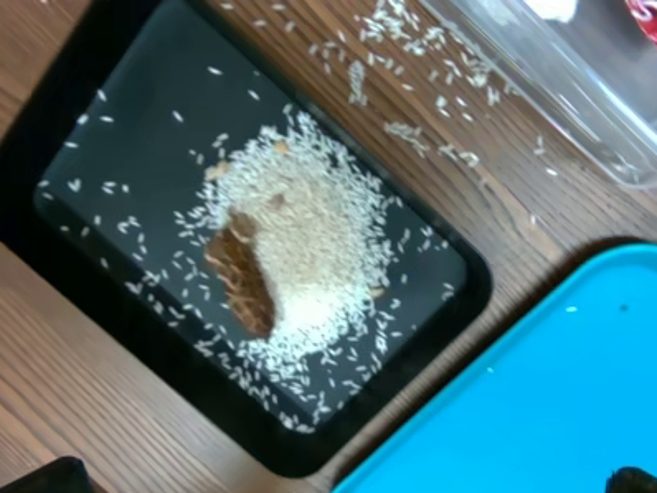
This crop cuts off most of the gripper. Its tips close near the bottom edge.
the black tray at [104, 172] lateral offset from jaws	Left by 16 centimetres.
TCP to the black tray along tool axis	27 centimetres.
